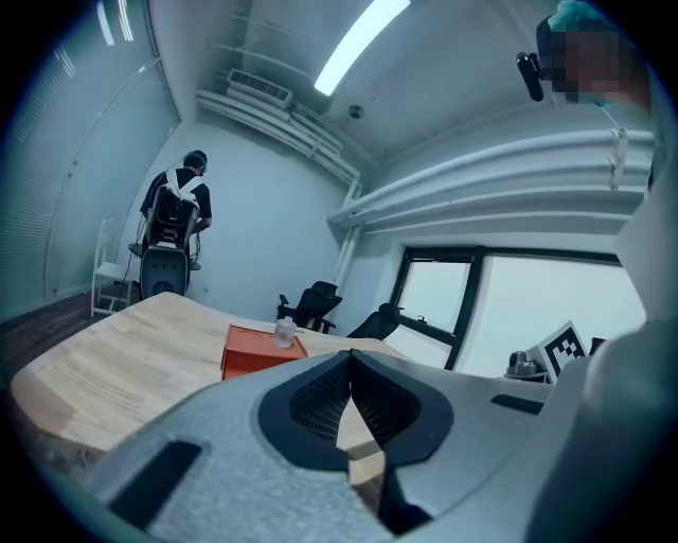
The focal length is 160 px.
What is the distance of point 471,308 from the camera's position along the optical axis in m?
1.139

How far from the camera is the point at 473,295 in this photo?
116.5 centimetres

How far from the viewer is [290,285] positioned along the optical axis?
2.397 metres

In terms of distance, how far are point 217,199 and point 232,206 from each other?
23.1 cm

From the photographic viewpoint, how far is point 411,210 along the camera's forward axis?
1.555 meters

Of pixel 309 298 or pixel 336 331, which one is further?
pixel 336 331

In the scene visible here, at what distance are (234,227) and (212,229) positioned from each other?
0.308 meters

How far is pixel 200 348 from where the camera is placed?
14.45 inches

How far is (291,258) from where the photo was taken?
237.8 centimetres

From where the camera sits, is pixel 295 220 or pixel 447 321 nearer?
pixel 447 321

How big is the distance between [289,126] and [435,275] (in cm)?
264.9

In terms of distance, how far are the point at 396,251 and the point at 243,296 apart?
219.0 centimetres

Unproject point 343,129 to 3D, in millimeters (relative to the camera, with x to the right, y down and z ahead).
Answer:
(16, -2240, 2034)

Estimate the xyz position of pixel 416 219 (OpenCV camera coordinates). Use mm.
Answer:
(841, -603, 1675)

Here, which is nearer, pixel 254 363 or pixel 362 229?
pixel 254 363

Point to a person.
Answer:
(204,199)

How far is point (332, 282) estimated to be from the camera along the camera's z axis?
2.335 meters

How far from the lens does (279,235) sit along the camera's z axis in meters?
2.252
